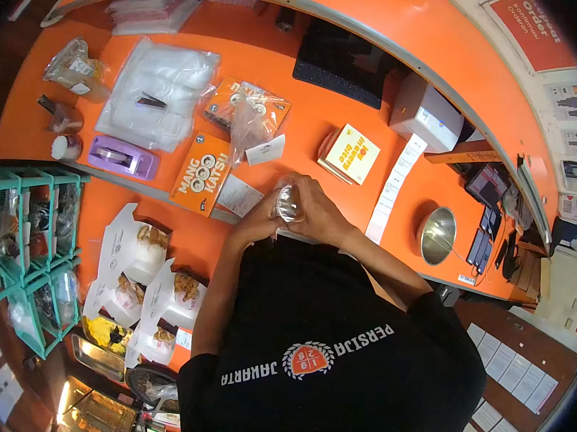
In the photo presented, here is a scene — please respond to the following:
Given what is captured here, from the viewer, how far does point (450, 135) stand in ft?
1.56

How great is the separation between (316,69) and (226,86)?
0.27 m

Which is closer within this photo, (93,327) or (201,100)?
(201,100)

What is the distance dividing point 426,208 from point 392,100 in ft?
1.30

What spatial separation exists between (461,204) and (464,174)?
0.403 ft

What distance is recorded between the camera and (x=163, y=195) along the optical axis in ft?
1.66

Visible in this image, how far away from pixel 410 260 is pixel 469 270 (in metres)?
0.47

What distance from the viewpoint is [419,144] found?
548 millimetres

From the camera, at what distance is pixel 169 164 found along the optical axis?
490 mm

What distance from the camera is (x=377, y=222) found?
0.63 meters

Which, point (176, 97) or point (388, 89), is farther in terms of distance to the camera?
point (388, 89)

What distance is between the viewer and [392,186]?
611 millimetres

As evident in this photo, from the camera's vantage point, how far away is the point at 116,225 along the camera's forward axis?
1.491 feet

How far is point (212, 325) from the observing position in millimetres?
372

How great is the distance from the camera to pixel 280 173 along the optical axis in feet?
1.85

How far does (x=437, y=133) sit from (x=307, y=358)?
2.012ft

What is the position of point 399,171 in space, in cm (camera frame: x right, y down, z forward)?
(33.1, -13.4, 59.4)

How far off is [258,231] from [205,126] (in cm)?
29.5

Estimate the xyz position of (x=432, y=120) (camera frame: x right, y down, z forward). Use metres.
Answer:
(0.386, -0.256, 0.459)

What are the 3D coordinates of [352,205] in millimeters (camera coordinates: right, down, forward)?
(187, -32, 626)
